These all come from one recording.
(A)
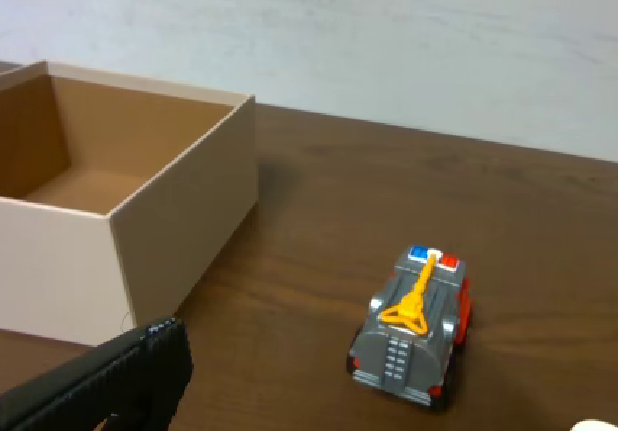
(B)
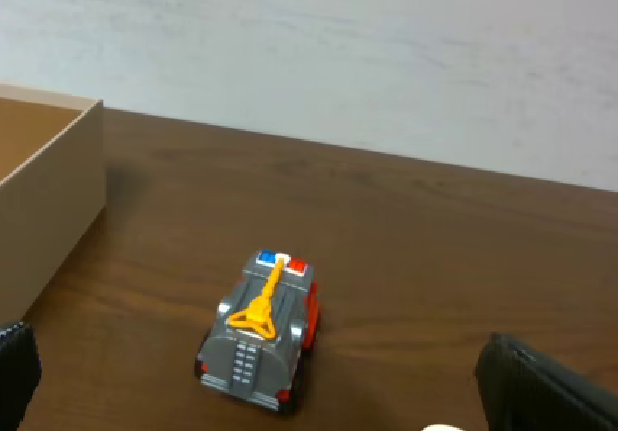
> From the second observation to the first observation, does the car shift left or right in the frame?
right
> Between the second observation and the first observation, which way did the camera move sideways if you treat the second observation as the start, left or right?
left
